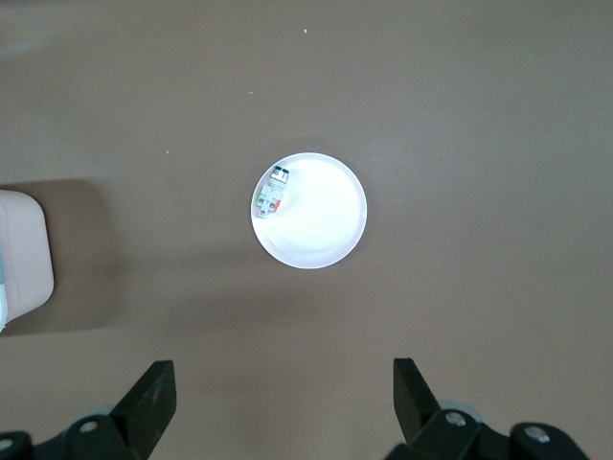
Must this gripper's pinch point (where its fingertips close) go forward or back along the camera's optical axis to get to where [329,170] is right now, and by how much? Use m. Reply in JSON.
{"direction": "forward", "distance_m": 0.433}

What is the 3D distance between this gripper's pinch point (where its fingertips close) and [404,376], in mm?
56

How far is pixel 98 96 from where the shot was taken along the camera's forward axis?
0.60 meters

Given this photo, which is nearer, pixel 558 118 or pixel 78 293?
pixel 558 118

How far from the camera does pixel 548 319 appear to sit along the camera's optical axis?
60.8 centimetres

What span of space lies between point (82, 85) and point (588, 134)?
0.82 m

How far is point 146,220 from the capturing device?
616 mm

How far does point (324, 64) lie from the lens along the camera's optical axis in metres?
0.59

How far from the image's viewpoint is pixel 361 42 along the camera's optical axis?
0.58 metres

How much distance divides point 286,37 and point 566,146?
47.7 centimetres

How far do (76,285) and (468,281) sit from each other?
662 millimetres

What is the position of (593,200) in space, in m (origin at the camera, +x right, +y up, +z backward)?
(0.458, 0.049, -0.590)

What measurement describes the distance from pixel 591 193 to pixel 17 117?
3.100 feet

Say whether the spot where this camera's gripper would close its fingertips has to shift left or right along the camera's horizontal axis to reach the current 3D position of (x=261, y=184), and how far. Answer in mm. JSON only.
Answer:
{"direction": "left", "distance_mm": 65}

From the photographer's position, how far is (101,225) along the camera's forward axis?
619mm

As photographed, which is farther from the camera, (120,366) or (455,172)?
(120,366)

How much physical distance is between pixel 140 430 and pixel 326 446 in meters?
0.61

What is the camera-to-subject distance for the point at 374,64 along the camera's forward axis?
583 mm

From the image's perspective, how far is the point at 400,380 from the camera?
135 mm

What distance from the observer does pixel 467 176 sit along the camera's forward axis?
1.946ft

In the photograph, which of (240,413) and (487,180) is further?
(240,413)

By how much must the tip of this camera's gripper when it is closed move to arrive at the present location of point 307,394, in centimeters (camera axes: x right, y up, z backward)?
(1.0, -21.9, -46.9)

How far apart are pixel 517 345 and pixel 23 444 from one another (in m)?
0.68

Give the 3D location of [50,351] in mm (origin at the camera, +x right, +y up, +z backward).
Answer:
(-451, -209, -641)

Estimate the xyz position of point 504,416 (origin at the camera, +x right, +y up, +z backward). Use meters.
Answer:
(0.333, -0.314, -0.624)
